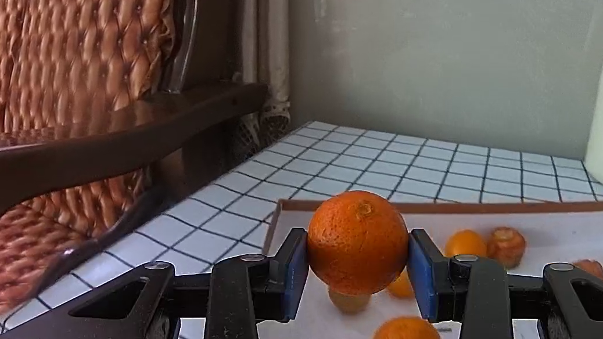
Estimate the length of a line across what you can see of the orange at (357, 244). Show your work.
Real size ~ 3.5 cm
Edge pixels: (357, 191), (357, 295)
Apparent size = 295 - 191 = 104 px
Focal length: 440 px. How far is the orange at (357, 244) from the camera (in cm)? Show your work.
Depth = focal length * real size / apparent size = 440 * 3.5 / 104 = 14.8 cm
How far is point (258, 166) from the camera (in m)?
0.530
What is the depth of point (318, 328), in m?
0.269
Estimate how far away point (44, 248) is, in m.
0.558
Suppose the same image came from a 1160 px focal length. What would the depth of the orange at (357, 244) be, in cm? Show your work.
Depth = focal length * real size / apparent size = 1160 * 3.5 / 104 = 39.0 cm
